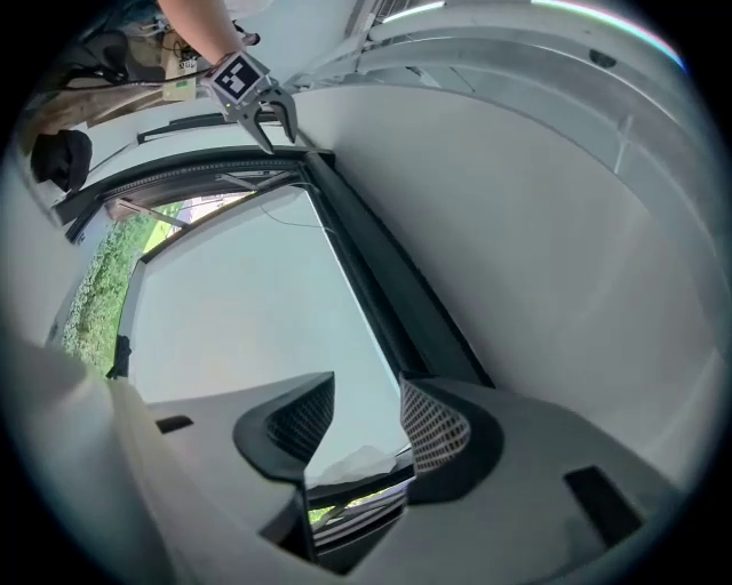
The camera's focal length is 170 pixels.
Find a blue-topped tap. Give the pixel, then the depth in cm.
This photo doesn't show any blue-topped tap.
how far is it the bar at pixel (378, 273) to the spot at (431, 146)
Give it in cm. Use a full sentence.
The actual distance between the bar at pixel (378, 273) and the spot at (431, 146) is close to 25.7cm.
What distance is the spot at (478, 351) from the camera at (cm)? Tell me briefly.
The depth of the spot at (478, 351) is 25.9cm.
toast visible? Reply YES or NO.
NO
